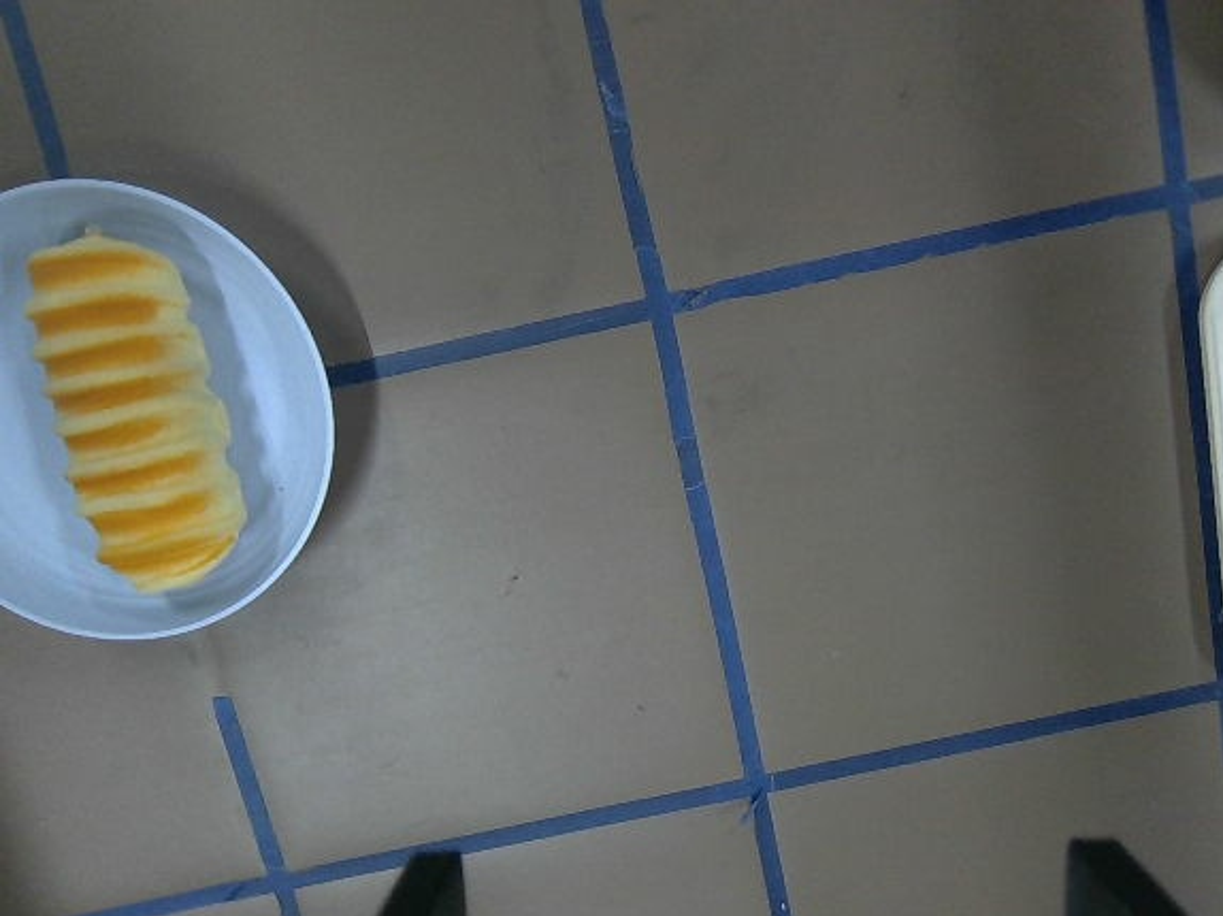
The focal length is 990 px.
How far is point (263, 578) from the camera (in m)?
0.45
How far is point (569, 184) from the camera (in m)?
0.44
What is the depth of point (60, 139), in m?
0.43
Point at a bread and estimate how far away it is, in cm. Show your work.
Location: (143, 427)
Opposite edges: (89, 235), (186, 584)
Size in pixels = √((186 − 89)² + (584 − 235)²) = 362 px
Physical size ≈ 15.1 cm
Distance from the camera = focal length × physical size / size in pixels = 990 × 15.1 / 362 = 41.3 cm
